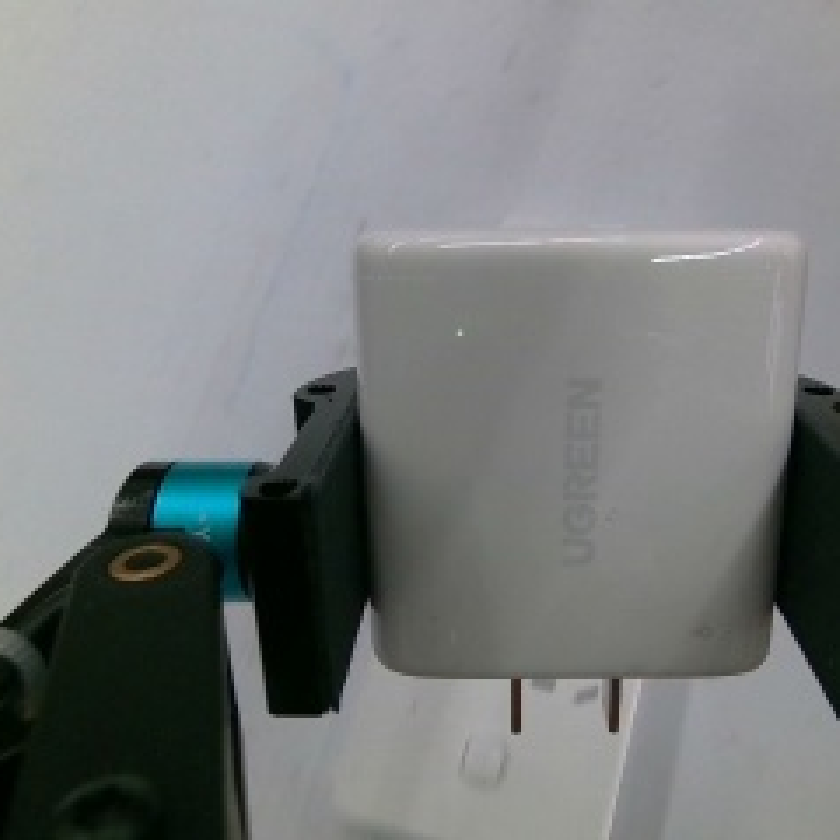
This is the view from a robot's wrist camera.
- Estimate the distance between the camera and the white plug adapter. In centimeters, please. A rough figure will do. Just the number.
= 8
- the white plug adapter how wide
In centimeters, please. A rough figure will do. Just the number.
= 5
